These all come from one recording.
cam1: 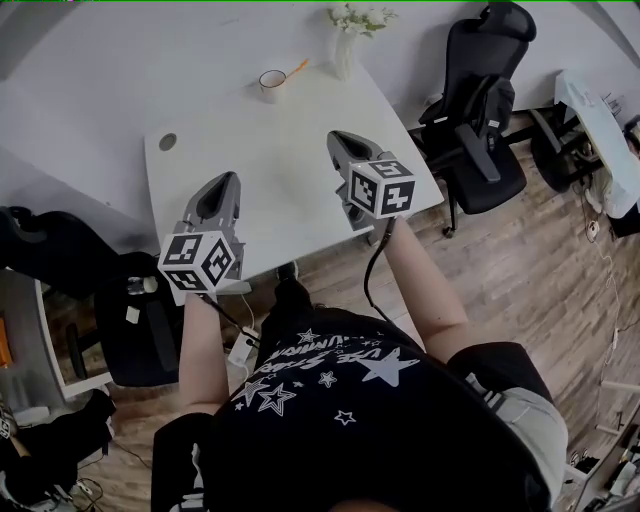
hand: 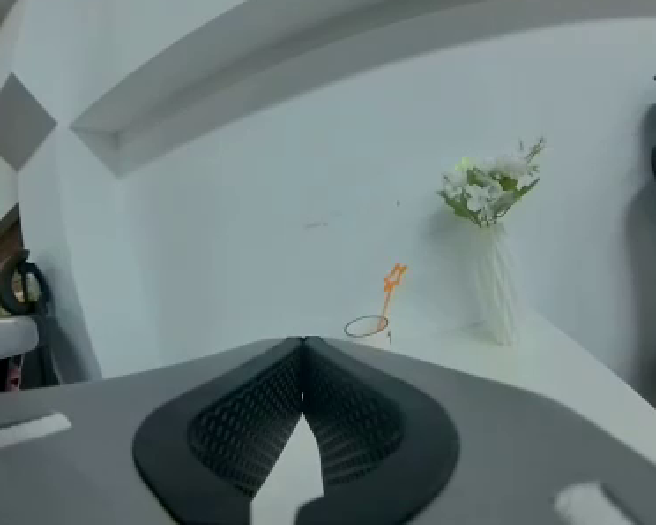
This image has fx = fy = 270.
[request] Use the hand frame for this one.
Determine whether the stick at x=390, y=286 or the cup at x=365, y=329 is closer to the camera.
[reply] cup
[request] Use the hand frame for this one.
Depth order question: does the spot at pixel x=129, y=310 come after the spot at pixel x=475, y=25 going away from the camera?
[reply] Yes
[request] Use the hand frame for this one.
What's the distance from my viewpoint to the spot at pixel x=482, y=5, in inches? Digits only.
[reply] 14.8
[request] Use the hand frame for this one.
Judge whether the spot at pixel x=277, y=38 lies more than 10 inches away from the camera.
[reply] Yes
